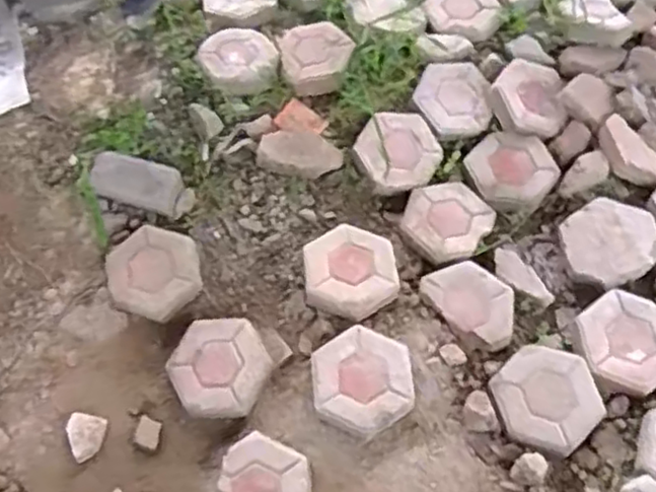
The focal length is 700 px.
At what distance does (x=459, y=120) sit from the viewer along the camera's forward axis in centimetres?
174.3

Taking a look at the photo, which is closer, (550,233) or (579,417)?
(579,417)

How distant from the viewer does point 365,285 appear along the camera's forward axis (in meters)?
1.500

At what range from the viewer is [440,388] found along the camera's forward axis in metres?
1.445

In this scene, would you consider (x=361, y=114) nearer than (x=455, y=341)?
No

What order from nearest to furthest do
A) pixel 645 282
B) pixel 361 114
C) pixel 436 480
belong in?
pixel 436 480
pixel 645 282
pixel 361 114

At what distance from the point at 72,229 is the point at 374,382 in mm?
790

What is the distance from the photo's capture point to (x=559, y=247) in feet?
5.281

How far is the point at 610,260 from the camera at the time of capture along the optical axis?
1.558 metres

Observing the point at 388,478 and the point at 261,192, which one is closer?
the point at 388,478

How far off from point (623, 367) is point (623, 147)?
0.561 metres

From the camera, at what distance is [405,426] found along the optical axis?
1410 mm

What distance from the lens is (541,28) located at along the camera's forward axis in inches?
73.66

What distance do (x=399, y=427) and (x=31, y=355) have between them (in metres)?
0.818

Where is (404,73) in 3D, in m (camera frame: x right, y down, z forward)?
(0.195, -0.443, 1.784)

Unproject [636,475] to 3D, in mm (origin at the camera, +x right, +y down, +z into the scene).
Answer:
(584, 434, 1333)

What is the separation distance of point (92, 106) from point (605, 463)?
56.00 inches

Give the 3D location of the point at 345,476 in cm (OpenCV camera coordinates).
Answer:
(3.4, 45.4, 138.1)

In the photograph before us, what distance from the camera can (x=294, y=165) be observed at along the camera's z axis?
1.658 meters

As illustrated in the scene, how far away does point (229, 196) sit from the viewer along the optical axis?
165.6 cm

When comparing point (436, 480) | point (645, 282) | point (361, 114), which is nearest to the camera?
point (436, 480)

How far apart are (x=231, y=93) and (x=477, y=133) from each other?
621 mm

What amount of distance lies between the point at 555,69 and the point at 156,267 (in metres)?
1.131
